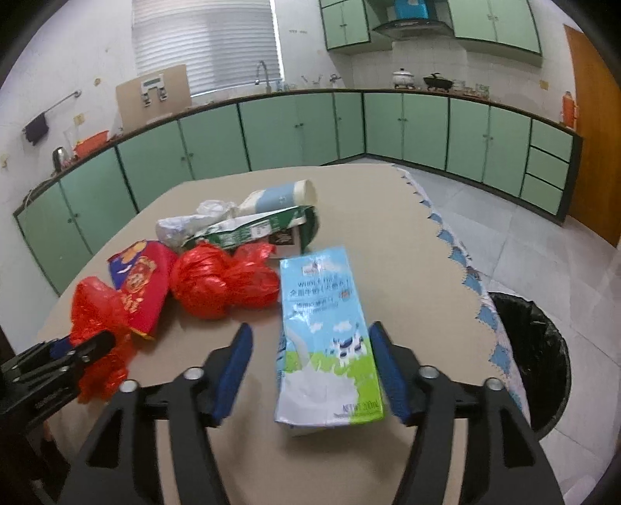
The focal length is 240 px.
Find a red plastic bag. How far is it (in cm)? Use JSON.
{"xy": [210, 281], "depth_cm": 16.4}
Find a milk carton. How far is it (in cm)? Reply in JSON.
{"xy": [328, 384], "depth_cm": 8.7}
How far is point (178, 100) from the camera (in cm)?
121.3
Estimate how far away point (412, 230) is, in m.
0.25
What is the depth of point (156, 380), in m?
0.14
